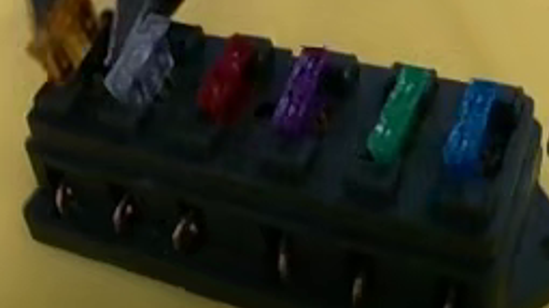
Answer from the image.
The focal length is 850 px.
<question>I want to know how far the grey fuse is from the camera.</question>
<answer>approx. 15.9 cm</answer>
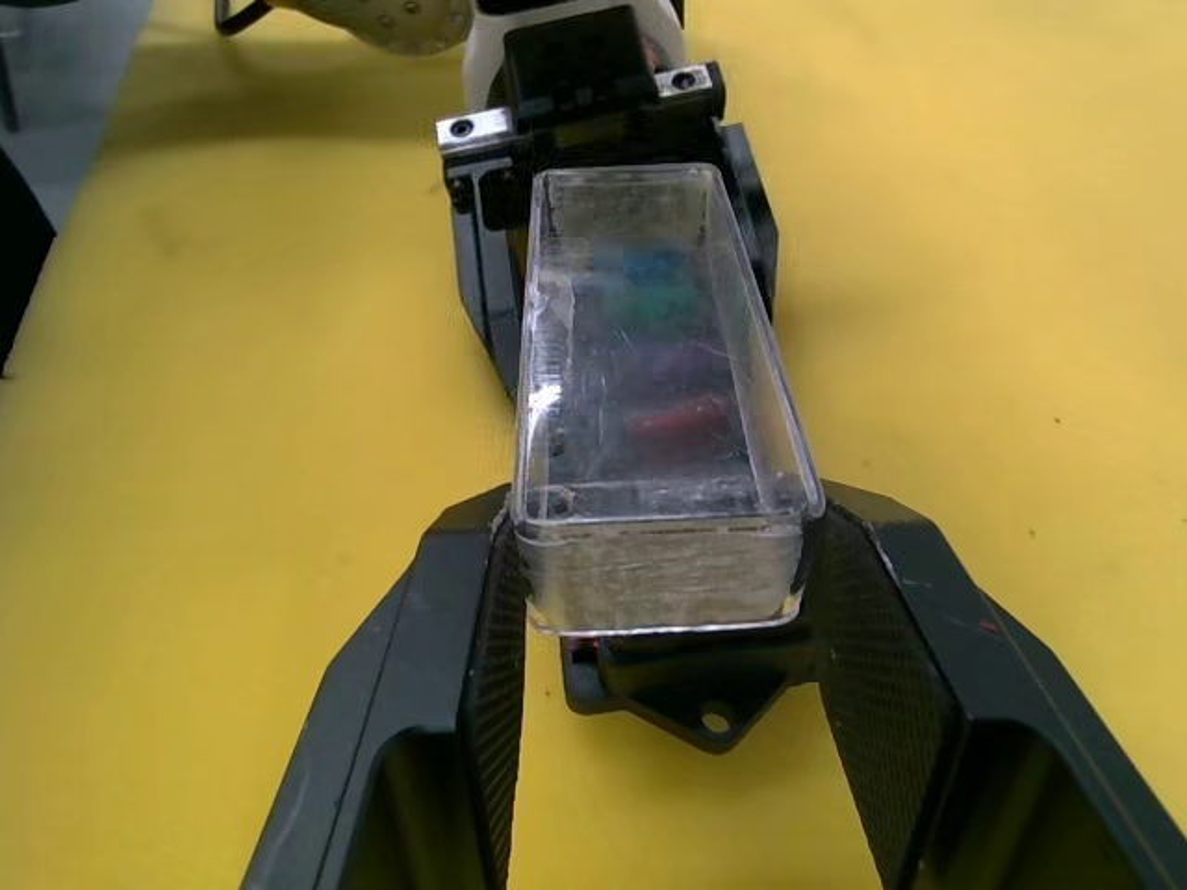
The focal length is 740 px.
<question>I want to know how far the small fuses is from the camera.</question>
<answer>approx. 10.9 cm</answer>
